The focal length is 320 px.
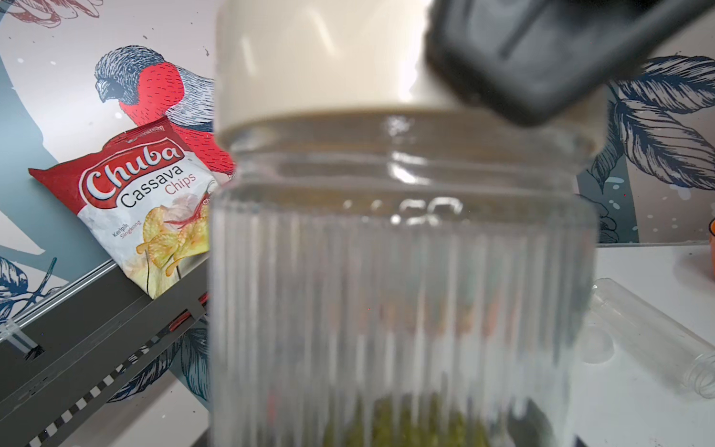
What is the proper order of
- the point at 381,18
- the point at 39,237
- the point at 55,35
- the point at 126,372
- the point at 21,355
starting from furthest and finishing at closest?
the point at 55,35 → the point at 39,237 → the point at 21,355 → the point at 126,372 → the point at 381,18

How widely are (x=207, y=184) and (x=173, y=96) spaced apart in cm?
19.6

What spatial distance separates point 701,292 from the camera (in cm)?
45.3

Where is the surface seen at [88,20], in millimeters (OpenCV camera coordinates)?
(-400, -283, 507)

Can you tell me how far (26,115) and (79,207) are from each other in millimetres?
144

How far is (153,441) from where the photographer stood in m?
0.506

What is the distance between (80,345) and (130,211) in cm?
16.9

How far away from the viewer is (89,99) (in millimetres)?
499

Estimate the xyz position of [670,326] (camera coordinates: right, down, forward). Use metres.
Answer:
(0.443, 0.137, 0.429)

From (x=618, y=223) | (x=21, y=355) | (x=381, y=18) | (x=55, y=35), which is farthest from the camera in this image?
(x=618, y=223)

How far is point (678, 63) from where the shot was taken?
48.4cm

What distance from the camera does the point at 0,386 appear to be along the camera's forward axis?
373mm

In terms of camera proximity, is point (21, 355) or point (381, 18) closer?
point (381, 18)

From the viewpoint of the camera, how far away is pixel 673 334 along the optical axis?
0.420 m

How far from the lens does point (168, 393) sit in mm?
526

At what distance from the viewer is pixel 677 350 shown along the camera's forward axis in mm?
403

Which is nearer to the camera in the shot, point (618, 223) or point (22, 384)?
point (22, 384)

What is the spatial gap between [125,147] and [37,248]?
166mm

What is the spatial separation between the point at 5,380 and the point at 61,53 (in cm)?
40.7

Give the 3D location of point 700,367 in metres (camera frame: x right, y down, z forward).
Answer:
(0.406, 0.159, 0.355)

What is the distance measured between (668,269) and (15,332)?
915mm

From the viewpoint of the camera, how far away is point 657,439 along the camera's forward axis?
1.137ft

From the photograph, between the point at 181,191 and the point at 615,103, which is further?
the point at 615,103
